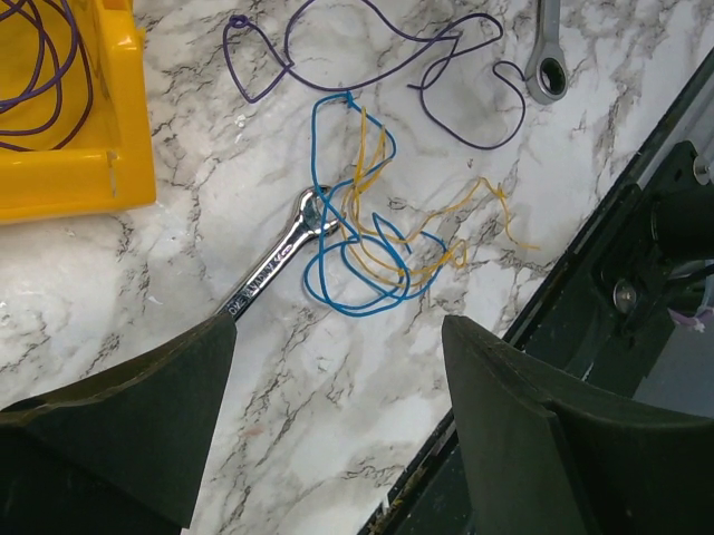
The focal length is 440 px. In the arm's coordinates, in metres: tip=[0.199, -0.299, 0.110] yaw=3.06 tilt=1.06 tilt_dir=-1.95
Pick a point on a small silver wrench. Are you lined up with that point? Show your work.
Small silver wrench: pixel (304, 227)
Spot straight below the gripper: (267, 325)
Offset right in the picture ≈ 0.018 m
Offset up in the picture ≈ 0.054 m
Picture right, in the arm's axes = (cos(yaw), sin(yaw)) = (cos(3.06), sin(3.06)) = (-0.997, 0.082)
Picture up, in the arm's axes = (-sin(yaw), cos(yaw)) = (-0.082, -0.997)
Move = offset right · picture right + offset up · picture up = 0.018 · (-0.997, 0.082) + 0.054 · (-0.082, -0.997) = (-0.022, -0.052) m
Target = tip + move = (0.199, -0.299) + (-0.022, -0.052) = (0.177, -0.351) m
Length of the move = √((-0.022)² + (-0.052)²) = 0.056 m
Lined up (within 0.02 m)? 0.056 ≥ 0.02, so no
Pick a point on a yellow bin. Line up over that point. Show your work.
Yellow bin: pixel (100, 172)
Spot straight below the gripper: (267, 325)
Offset right in the picture ≈ -0.077 m
Offset up in the picture ≈ 0.059 m
Picture right, in the arm's axes = (cos(yaw), sin(yaw)) = (cos(3.06), sin(3.06)) = (-0.997, 0.082)
Picture up, in the arm's axes = (-sin(yaw), cos(yaw)) = (-0.082, -0.997)
Move = offset right · picture right + offset up · picture up = -0.077 · (-0.997, 0.082) + 0.059 · (-0.082, -0.997) = (0.072, -0.065) m
Target = tip + move = (0.199, -0.299) + (0.072, -0.065) = (0.271, -0.364) m
Length of the move = √(0.072² + (-0.065)²) = 0.097 m
Lined up before the move (within 0.02 m)? 0.097 ≥ 0.02, so no
